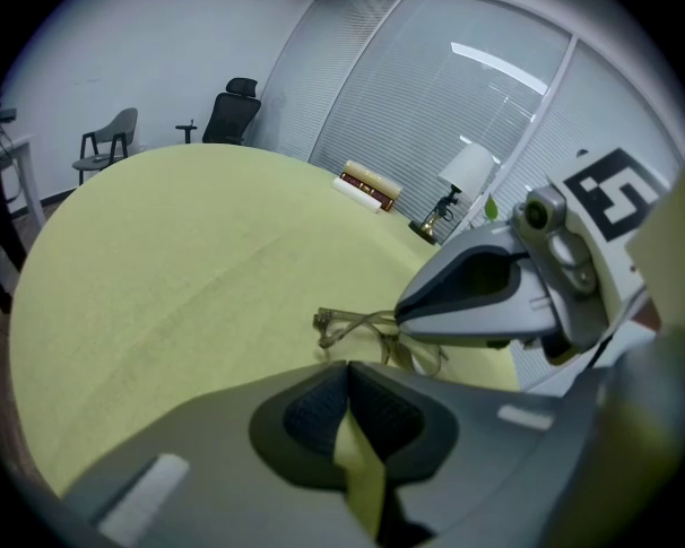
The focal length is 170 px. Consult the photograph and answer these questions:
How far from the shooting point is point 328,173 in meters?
0.67

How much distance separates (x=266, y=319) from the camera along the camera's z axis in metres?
0.12

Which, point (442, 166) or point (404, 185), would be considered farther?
point (404, 185)

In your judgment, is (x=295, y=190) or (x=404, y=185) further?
(x=404, y=185)

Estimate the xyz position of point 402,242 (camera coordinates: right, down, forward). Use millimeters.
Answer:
(150, -79, 405)

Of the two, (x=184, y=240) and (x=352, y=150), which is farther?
(x=352, y=150)

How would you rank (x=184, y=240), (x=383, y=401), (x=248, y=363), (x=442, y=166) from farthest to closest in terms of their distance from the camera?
1. (x=442, y=166)
2. (x=184, y=240)
3. (x=248, y=363)
4. (x=383, y=401)

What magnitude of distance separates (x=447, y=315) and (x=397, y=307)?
3.9 centimetres

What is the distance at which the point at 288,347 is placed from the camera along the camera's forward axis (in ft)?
0.36

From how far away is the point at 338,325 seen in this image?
13.8 centimetres

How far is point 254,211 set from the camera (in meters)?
0.21

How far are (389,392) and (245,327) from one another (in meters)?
0.10

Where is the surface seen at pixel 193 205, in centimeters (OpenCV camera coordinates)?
(-18.3, -8.6, 16.2)

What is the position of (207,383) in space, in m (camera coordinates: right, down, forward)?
(-0.075, 0.061, 0.070)

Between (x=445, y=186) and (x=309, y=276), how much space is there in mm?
880

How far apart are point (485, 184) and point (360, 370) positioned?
0.96 m

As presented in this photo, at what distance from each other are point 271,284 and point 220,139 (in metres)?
2.01

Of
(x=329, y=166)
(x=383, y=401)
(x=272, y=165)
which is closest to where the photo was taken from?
(x=383, y=401)

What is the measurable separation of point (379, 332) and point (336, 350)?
0.05 m

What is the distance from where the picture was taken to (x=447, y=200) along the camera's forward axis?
0.53 meters

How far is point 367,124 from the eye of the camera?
0.81 meters

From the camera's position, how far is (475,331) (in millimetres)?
83

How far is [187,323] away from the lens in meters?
0.09
